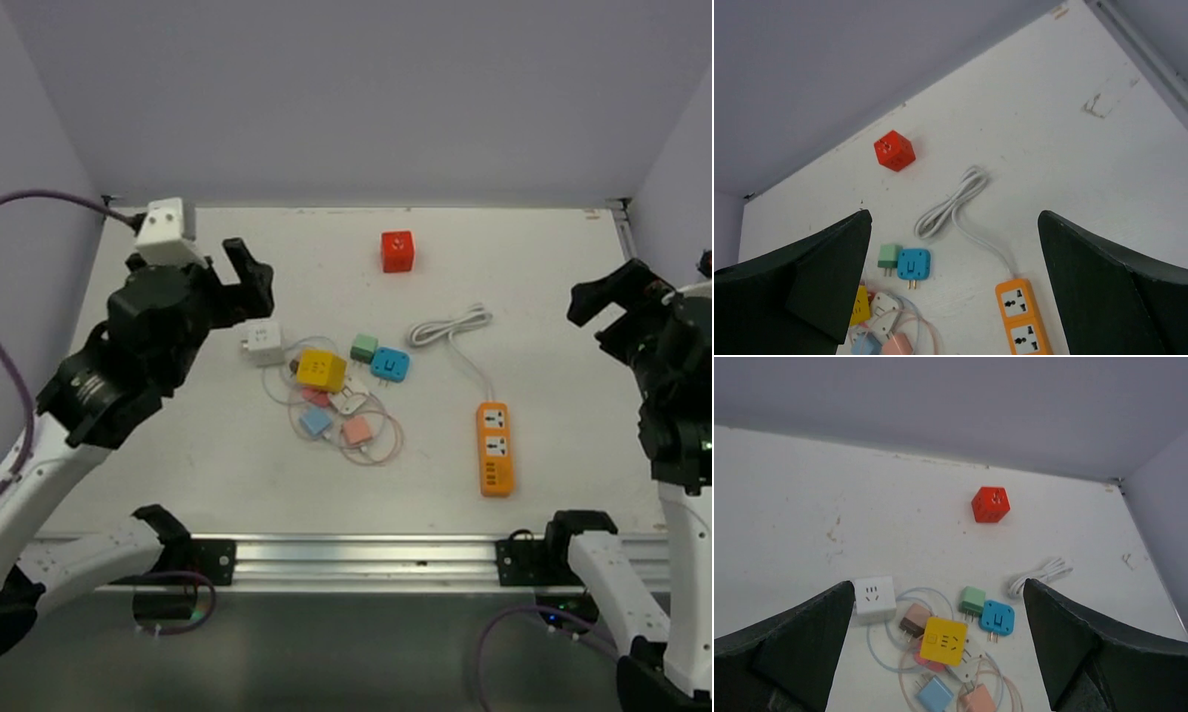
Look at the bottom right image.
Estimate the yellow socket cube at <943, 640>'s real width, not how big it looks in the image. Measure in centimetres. About 5.9 centimetres.
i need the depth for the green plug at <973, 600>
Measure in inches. The camera is 20.6 inches from the green plug at <973, 600>.
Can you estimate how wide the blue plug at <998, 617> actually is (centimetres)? roughly 6.3 centimetres
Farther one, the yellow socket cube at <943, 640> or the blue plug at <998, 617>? The more distant is the blue plug.
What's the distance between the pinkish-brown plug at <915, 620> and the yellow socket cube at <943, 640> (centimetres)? Looks like 8.2 centimetres.
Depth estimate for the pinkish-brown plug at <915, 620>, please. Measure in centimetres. I'd estimate 47.5 centimetres.
